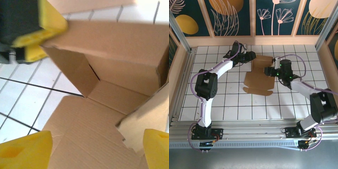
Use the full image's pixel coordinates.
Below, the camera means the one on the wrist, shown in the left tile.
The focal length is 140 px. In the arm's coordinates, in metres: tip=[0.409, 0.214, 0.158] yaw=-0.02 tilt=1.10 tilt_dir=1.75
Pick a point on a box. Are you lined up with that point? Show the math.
Box: pixel (122, 70)
Where the gripper would land, going straight down: (132, 160)
Gap right in the picture ≈ 0.014 m, ignoring height (the point only appears left of the landing spot because of the viewpoint)
Gap up in the picture ≈ 0.119 m
Picture right, in the arm's axes = (cos(yaw), sin(yaw)) = (cos(-0.02), sin(-0.02)) = (1.000, -0.020)
Picture up, in the arm's axes = (-sin(yaw), cos(yaw)) = (0.020, 1.000)
Move = gap right * picture right + gap up * picture up = 0.014 * (1.000, -0.020) + 0.119 * (0.020, 1.000) = (0.016, 0.119) m
Target = tip + move = (0.409, 0.214) + (0.016, 0.119) = (0.425, 0.333) m
Distance to move = sqrt(0.016^2 + 0.119^2) = 0.120 m
Lined up (within 0.02 m)? 0.120 >= 0.02, so no
